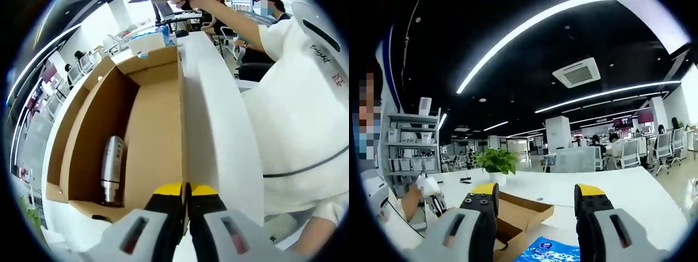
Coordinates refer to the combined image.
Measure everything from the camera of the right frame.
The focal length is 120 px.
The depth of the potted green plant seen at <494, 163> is 0.85m.
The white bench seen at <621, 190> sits 0.42m from the camera.
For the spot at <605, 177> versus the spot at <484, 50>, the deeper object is the spot at <484, 50>.
